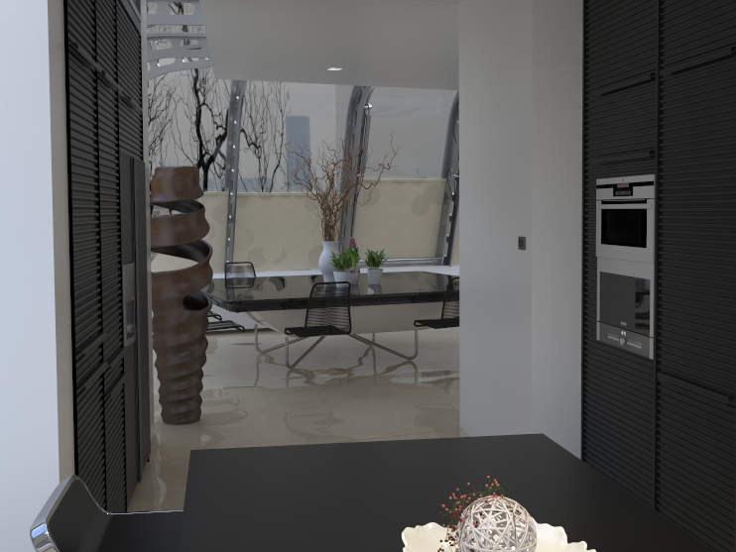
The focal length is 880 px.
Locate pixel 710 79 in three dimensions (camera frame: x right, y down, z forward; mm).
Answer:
(1319, -757, 3396)

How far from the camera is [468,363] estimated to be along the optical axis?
588cm

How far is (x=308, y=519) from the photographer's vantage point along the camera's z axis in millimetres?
1867

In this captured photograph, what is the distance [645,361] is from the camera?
398 centimetres

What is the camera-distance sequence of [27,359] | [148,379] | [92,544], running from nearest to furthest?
[92,544], [27,359], [148,379]

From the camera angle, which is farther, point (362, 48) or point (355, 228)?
point (355, 228)

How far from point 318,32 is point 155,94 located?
3.91 m

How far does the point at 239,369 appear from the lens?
8395mm

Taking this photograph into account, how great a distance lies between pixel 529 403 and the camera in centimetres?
467

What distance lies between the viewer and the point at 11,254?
2732 millimetres

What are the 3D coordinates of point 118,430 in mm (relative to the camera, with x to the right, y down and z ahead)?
(-1166, 722, 4105)

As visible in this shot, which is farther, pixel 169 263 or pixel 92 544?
pixel 169 263

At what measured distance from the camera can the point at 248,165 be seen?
10884 millimetres

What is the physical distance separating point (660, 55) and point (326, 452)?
241 cm

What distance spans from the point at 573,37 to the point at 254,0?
2.27 metres

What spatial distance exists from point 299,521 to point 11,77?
1705 mm

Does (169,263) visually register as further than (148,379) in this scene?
Yes

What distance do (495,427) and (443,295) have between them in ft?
9.69

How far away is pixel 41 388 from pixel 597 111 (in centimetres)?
297

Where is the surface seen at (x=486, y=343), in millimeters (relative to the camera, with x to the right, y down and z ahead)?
(729, 414, 5448)

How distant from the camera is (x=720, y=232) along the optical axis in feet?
11.0

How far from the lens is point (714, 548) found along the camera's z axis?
11.4 feet

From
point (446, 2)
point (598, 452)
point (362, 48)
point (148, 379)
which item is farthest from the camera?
point (362, 48)
